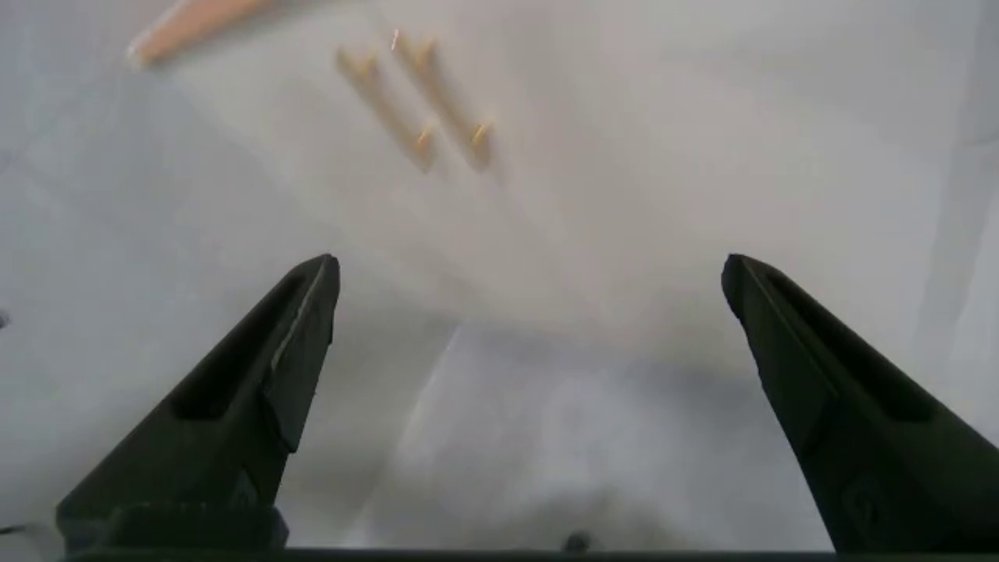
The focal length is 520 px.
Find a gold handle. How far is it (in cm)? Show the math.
Location: (362, 72)
Edge pixels: (357, 63), (433, 158)
Size in the image = sqrt((433 - 357)**2 + (158 - 63)**2) = 122 px
Physical size ~ 12.1 cm
Depth = focal length * physical size / size in the image = 520 * 12.1 / 122 = 51.6 cm
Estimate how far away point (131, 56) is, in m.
0.697
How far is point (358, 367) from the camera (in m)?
1.021
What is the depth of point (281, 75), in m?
0.584
